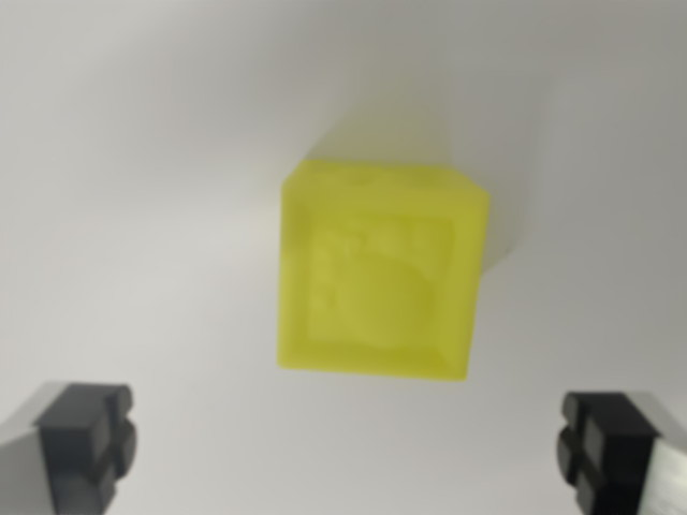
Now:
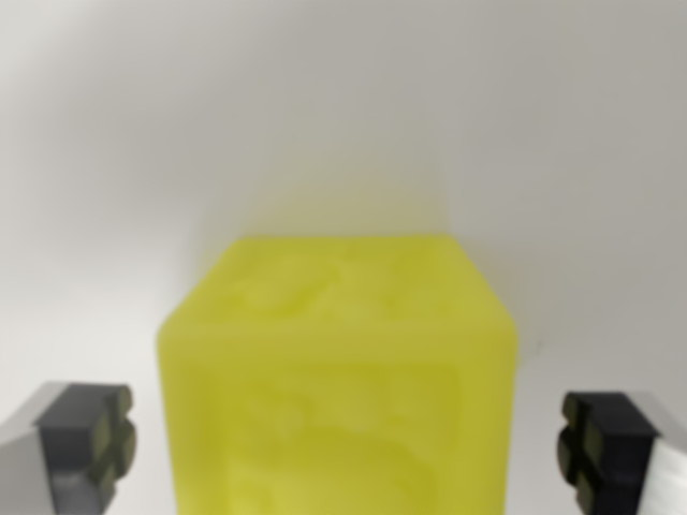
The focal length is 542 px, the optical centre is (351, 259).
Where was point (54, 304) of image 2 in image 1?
[169, 194]
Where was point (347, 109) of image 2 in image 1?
[385, 72]
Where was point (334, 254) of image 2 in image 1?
[370, 167]
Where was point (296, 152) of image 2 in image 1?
[348, 99]
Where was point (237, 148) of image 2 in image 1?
[308, 93]
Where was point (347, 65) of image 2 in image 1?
[387, 42]
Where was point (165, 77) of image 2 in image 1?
[266, 41]
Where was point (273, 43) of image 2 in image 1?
[340, 23]
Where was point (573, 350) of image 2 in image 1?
[526, 255]
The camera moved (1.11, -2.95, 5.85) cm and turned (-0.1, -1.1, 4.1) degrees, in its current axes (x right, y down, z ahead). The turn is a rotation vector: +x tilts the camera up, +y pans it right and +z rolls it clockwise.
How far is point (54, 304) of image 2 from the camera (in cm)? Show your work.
Match in image 1: (169, 194)
Lens distortion: small
Without the rotation = (169, 194) rotated by (0.1, 1.1, -4.1) degrees = (176, 206)
Shift in x = 176 - 54 = 122 px
Pixels from centre = 176 - 351 = -175 px
Depth = (focal length * move right - pixels from centre * move ahead) / shift = (542 * 1.11 - (-175) * 5.85) / 122 = (601.62 - (-1023.75)) / 122 = 1625.37 / 122 = 13.3 cm
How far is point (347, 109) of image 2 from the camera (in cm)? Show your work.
Match in image 1: (385, 72)
Lens distortion: small
Without the rotation = (385, 72) rotated by (0.1, 1.1, -4.1) degrees = (382, 68)
Shift in y = 68 - 109 = -41 px
Pixels from centre = 68 - 259 = -191 px
Depth = (focal length * move down - pixels from centre * move ahead) / shift = (542 * (-2.95) - (-191) * 5.85) / (-41) = (-1598.9 - (-1117.35)) / (-41) = -481.55 / (-41) = 11.7 cm
